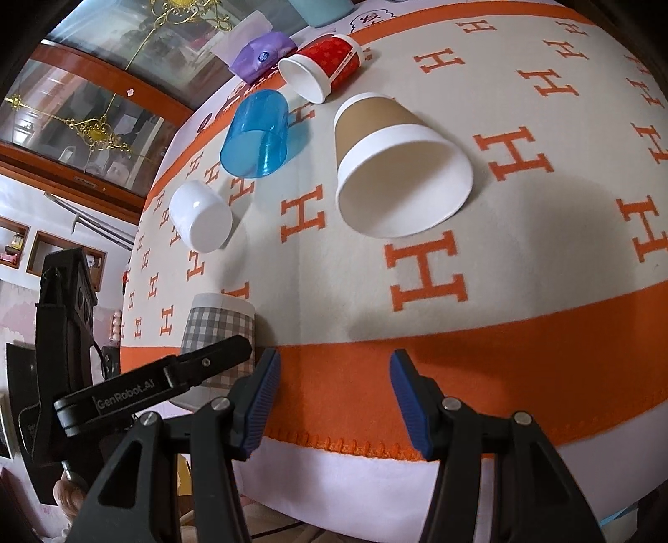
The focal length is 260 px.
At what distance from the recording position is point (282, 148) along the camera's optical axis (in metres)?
0.221

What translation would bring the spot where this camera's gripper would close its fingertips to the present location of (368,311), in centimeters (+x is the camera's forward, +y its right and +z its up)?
(3.0, 2.0, 2.1)

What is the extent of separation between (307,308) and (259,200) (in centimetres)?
13.5

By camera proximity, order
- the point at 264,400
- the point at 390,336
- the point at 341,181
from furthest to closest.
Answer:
the point at 390,336 > the point at 341,181 > the point at 264,400

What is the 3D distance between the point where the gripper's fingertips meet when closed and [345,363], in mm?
33

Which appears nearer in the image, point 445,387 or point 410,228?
point 445,387

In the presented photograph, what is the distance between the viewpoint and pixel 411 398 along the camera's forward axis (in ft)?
0.283

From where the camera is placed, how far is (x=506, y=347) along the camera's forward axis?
0.365ft

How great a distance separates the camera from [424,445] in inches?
2.68

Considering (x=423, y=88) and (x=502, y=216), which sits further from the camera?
(x=423, y=88)

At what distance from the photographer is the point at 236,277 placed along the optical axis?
0.772 feet

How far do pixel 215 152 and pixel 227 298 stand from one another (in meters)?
0.320

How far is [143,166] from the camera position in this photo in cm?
102.9

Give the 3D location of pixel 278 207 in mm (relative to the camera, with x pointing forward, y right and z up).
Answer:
(225, -52, 74)

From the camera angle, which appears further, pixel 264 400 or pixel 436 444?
pixel 264 400

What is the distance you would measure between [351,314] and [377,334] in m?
0.022

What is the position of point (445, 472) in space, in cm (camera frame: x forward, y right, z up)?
(4.9, 2.9, -4.9)

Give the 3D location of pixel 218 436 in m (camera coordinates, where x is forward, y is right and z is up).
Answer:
(0.062, -0.035, -0.046)

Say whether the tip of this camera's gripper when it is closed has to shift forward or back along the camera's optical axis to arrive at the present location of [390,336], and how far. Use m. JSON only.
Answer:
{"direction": "forward", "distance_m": 0.018}

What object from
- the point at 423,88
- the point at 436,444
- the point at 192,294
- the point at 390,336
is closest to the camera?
the point at 436,444

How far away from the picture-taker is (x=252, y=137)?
8.26 inches

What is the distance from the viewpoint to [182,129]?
0.605m

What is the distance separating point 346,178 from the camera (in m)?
0.107

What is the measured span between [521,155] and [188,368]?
0.797 feet

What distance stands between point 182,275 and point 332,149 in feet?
0.834

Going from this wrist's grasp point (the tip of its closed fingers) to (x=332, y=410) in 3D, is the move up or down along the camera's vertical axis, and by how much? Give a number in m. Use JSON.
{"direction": "down", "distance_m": 0.045}

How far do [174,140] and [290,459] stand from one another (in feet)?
2.990
